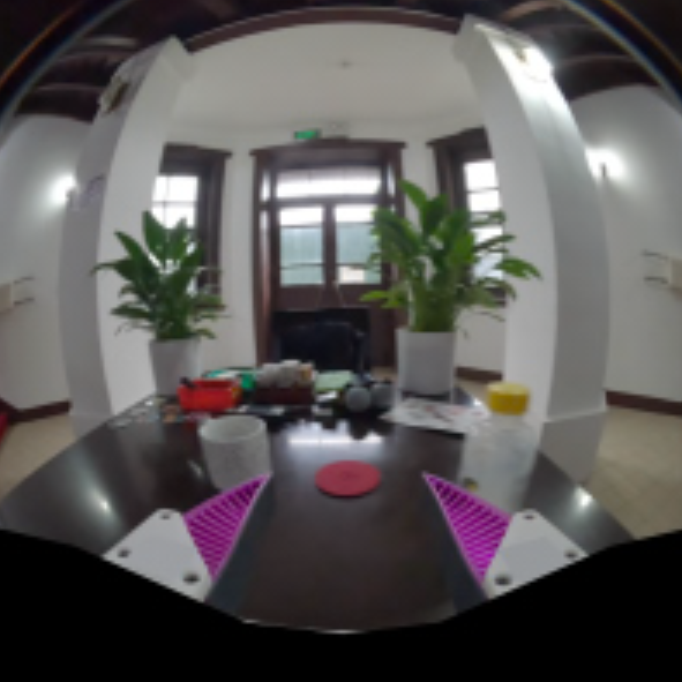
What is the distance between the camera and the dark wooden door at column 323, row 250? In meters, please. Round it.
Somewhere near 3.59 metres.
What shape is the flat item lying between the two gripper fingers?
Round, like a disc
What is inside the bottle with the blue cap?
The bottle's cap is yellow, not blue.
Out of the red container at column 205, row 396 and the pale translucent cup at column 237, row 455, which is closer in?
The closer one is the pale translucent cup.
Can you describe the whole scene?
A glossy dark table stands in a white-walled room, with a cup, a flat red disc, a bottle and various small items on it. Two leafy plants in white pots stand toward the far side, with dark-framed windows and a door behind them. The gripper's purple ribbed fingers reach in from the bottom of the view.
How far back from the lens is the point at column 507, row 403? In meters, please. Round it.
Looks like 0.21 metres.
